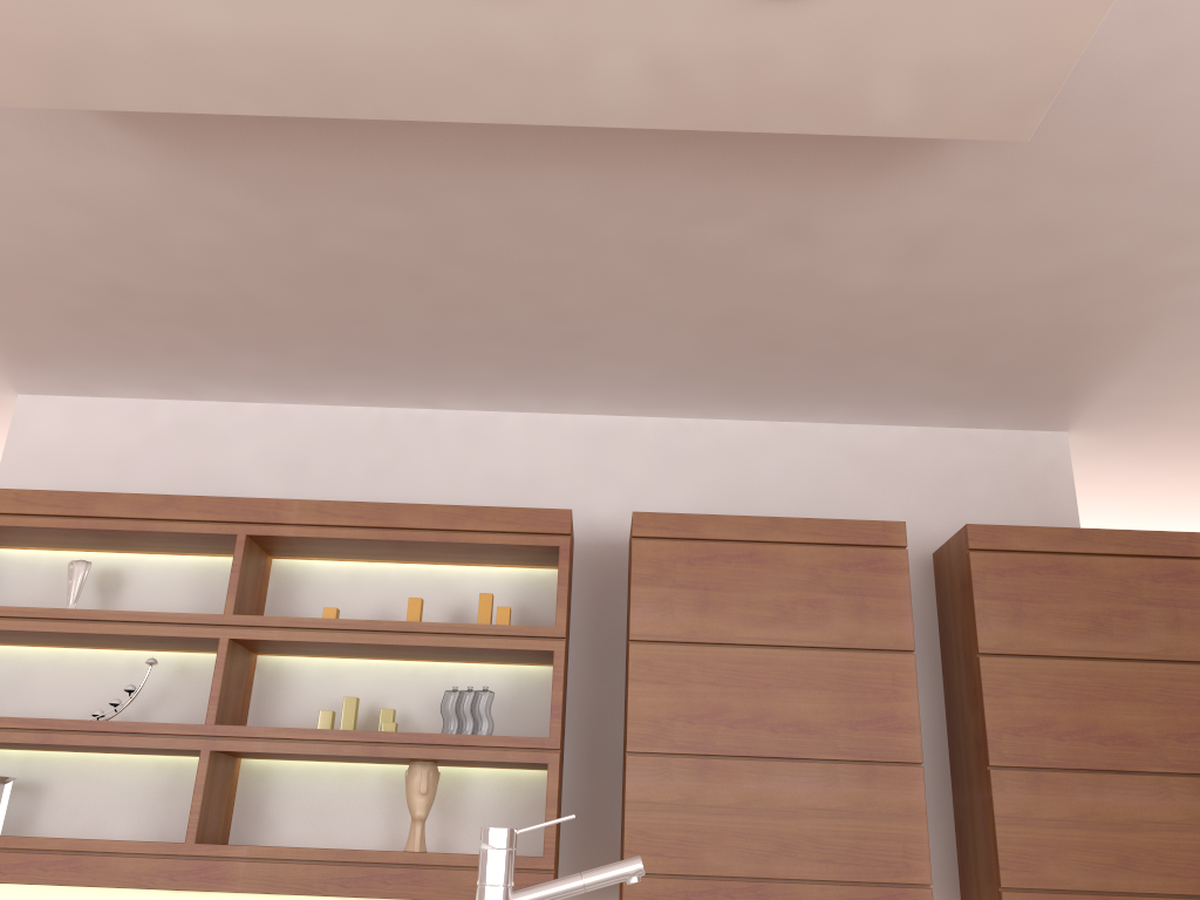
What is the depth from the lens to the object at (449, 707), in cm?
335.3
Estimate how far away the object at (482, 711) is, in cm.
332.5
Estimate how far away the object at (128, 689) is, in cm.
336.7
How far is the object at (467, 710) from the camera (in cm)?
333.9
